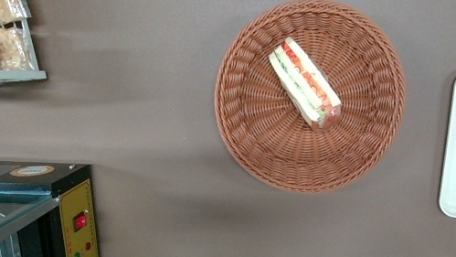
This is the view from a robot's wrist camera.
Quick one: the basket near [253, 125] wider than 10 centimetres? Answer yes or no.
Yes

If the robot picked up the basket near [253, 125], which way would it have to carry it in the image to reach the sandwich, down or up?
Up

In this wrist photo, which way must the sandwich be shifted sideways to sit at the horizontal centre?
Left

